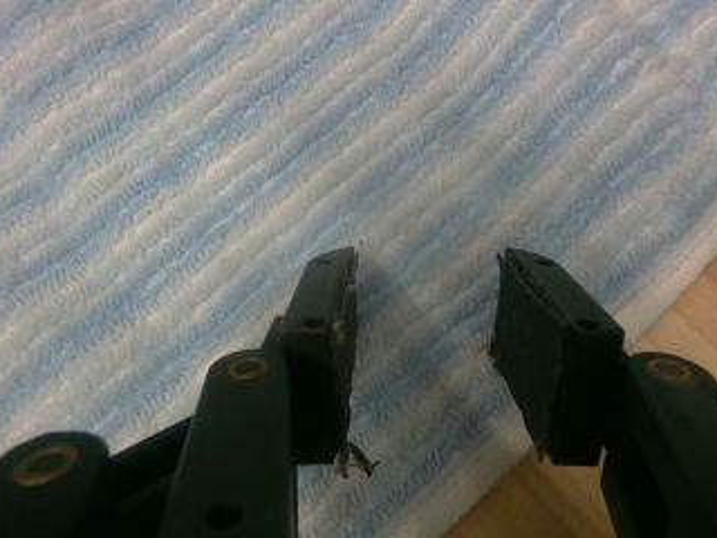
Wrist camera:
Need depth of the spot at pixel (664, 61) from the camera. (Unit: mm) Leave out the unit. 123
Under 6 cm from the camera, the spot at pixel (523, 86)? no
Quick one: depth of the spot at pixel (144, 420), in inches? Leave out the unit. 4.4
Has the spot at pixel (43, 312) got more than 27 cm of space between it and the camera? no
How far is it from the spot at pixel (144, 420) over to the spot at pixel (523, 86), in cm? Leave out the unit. 12.2
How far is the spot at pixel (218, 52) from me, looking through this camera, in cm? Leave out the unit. 12.9
